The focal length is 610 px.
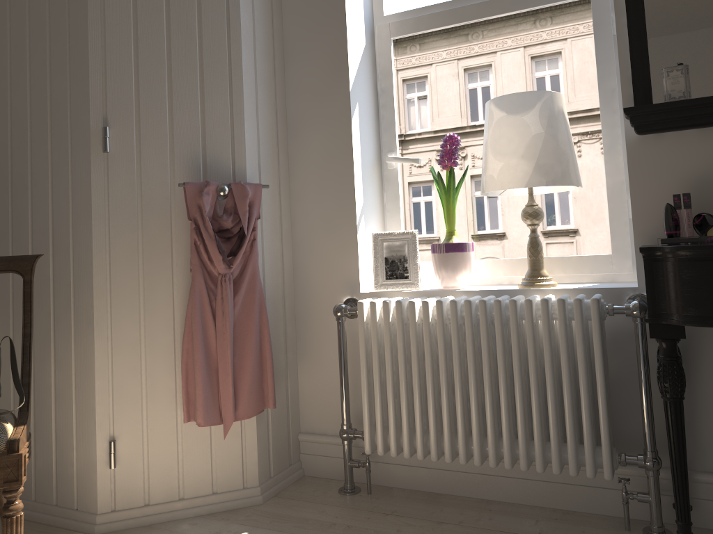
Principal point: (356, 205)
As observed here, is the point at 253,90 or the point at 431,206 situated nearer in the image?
the point at 253,90

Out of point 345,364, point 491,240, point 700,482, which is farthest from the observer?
point 491,240

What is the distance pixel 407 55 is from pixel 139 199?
1.21 meters

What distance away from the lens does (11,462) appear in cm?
143

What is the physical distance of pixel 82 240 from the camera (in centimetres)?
204

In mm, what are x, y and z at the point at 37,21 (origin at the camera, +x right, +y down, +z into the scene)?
(-1137, -655, 2192)

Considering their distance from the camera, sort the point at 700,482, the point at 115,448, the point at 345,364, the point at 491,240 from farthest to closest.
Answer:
the point at 491,240, the point at 345,364, the point at 115,448, the point at 700,482

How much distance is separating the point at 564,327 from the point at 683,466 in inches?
18.0

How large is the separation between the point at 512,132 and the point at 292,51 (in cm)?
98

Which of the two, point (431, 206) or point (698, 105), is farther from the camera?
point (431, 206)

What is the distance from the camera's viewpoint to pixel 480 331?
6.63 ft

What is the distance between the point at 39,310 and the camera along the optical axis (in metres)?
2.12

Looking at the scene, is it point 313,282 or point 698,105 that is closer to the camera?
point 698,105

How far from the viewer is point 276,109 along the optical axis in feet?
7.96

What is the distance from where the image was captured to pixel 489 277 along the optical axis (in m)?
2.36

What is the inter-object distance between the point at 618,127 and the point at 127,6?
1761mm

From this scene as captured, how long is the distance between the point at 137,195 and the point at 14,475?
936 mm

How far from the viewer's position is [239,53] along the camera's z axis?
224cm

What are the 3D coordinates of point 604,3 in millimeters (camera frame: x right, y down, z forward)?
(887, -721, 2195)

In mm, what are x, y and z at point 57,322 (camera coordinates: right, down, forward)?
(-1013, 397, 2081)

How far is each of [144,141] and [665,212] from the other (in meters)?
1.66

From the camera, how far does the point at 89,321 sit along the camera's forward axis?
79.3 inches

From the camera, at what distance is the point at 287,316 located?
93.3 inches
